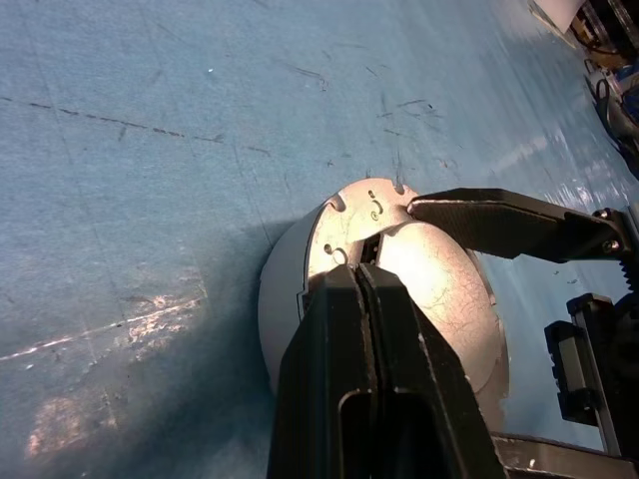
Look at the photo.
Could you tell me how far apart the spot at (133, 301) and the spot at (22, 257) really are, in centimetres?
2.7
closer one? the spot at (22, 257) / the spot at (619, 320)
spot at (22, 257)
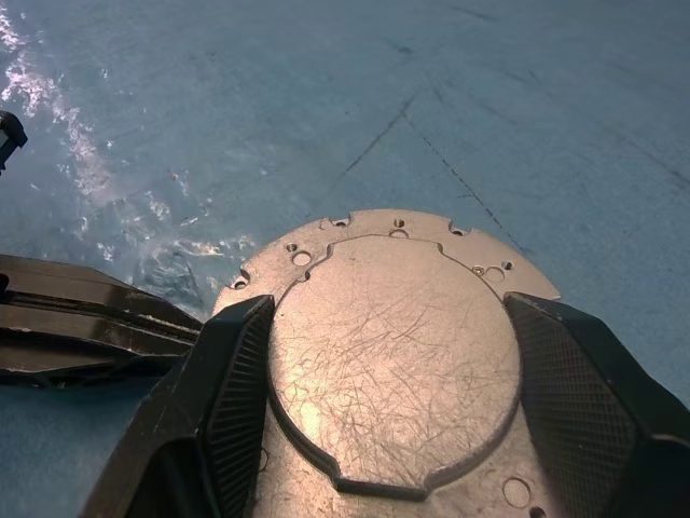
Could you tell me how far apart the spot at (285, 330) and the spot at (96, 442) really are, in centimetres?
7.6
closer one? the spot at (180, 57) / the spot at (251, 462)
spot at (251, 462)
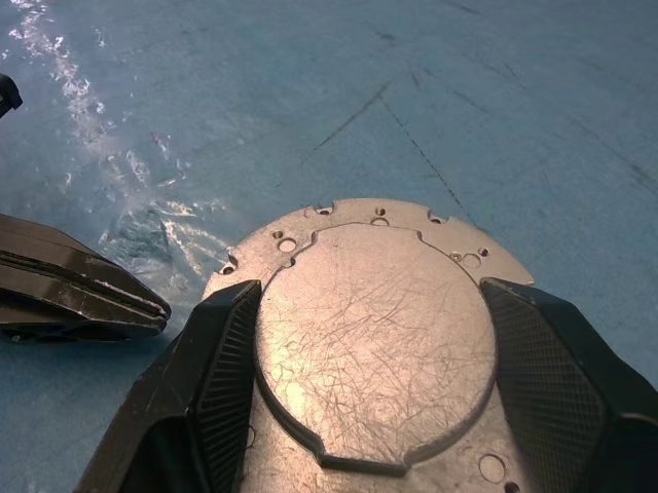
Could you tell me how far apart the spot at (619, 74) and the spot at (520, 267) really are, in centimetres?
19.7
closer one? the spot at (533, 60) / the spot at (520, 267)
spot at (520, 267)
